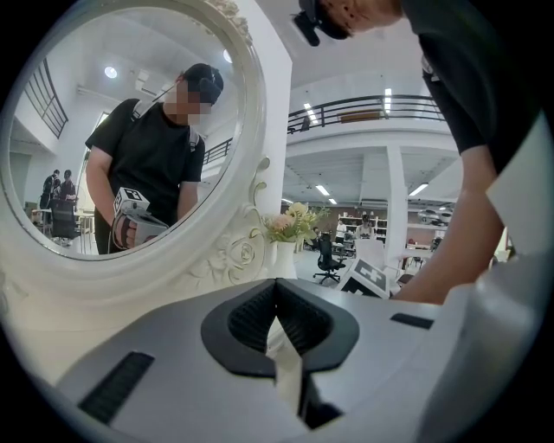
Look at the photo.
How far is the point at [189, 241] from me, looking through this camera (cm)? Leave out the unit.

16.3

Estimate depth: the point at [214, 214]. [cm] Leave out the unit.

19.5

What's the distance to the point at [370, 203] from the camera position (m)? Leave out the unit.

4.237

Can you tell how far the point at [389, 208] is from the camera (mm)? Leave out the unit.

1615

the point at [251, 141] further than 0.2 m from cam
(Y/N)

Y.

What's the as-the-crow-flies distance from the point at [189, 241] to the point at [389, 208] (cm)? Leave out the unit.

236.4

